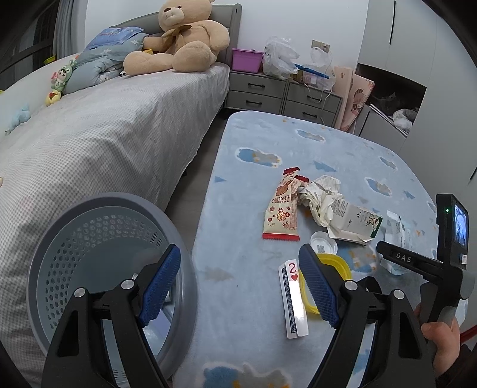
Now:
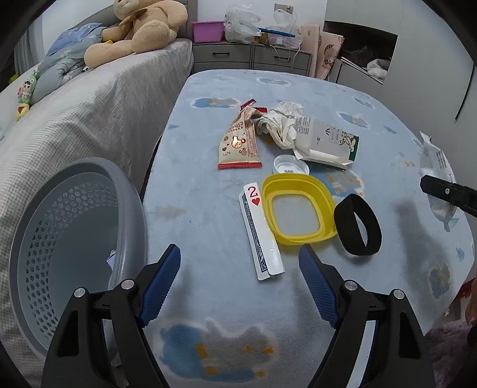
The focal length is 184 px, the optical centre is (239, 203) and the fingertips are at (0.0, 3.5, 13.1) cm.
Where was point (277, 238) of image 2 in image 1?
[306, 308]
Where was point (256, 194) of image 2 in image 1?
[295, 271]
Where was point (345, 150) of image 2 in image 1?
[369, 229]
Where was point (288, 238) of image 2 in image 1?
[314, 309]
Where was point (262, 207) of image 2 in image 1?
[298, 283]
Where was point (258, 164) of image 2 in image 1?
[296, 237]
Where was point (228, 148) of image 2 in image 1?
[274, 220]
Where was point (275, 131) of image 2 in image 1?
[315, 208]
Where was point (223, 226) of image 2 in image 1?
[264, 294]
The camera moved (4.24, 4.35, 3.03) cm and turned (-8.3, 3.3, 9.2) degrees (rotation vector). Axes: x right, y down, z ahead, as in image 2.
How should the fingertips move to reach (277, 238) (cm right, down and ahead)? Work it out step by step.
Same point in image 1: (306, 308)
Lens distortion: too large to triangulate
Estimated depth: about 14.1 cm
Right of the camera = (x - centre x) * depth / focal length = (277 - 239) * 14.1 / 184 = 2.9 cm
Down from the camera = (y - centre y) * depth / focal length = (238 - 203) * 14.1 / 184 = 2.7 cm
From the fingertips = (right, down, depth) - fingertips = (2.9, 2.7, 14.1) - (0.0, 3.5, 13.1) = (2.9, -0.8, 1.0) cm
If I closed now, would that point be between the fingertips? maybe
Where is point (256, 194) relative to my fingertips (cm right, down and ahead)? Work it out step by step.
Same point in image 1: (295, 271)
Lens distortion: too large to triangulate
Estimated depth: about 16.0 cm
Right of the camera = (x - centre x) * depth / focal length = (256 - 239) * 16.0 / 184 = 1.5 cm
Down from the camera = (y - centre y) * depth / focal length = (194 - 203) * 16.0 / 184 = -0.8 cm
From the fingertips = (right, down, depth) - fingertips = (1.5, -0.8, 16.0) - (0.0, 3.5, 13.1) = (1.5, -4.3, 2.9) cm
If I closed now, would that point be between the fingertips? no
